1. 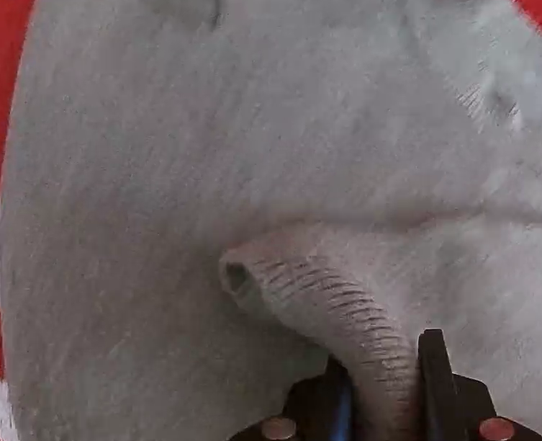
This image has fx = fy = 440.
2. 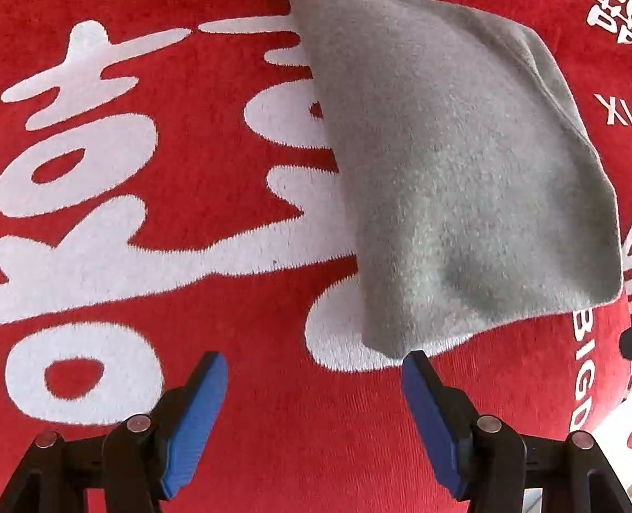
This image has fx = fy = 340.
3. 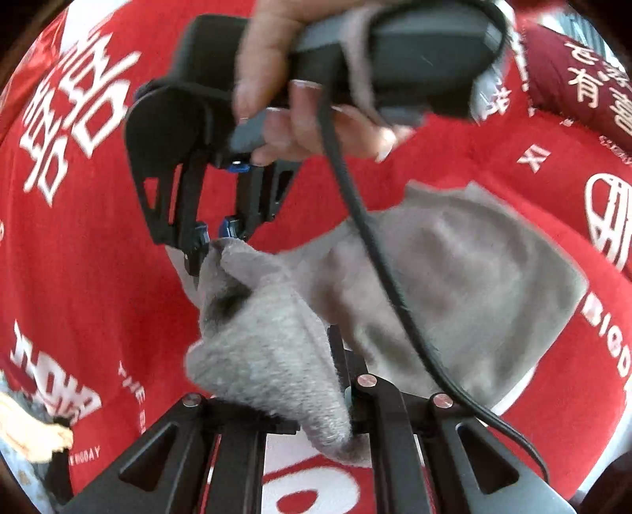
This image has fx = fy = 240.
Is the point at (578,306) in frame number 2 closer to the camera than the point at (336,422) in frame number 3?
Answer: no
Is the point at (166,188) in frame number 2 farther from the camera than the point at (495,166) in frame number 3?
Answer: no
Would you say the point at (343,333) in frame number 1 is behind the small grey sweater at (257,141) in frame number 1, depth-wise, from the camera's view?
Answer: no
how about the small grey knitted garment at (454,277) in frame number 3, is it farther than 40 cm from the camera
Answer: no
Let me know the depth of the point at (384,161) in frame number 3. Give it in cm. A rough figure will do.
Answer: 34 cm
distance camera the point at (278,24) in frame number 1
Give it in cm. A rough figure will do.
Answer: 15 cm
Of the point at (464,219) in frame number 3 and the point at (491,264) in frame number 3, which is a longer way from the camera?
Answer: the point at (464,219) in frame number 3
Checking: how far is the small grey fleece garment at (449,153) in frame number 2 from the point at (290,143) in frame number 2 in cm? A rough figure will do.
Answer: 10 cm
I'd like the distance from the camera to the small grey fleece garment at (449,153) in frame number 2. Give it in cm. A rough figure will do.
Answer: 16 cm
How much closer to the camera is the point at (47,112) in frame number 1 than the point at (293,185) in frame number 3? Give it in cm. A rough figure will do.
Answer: 18 cm
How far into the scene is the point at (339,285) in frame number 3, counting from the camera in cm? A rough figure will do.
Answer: 25 cm
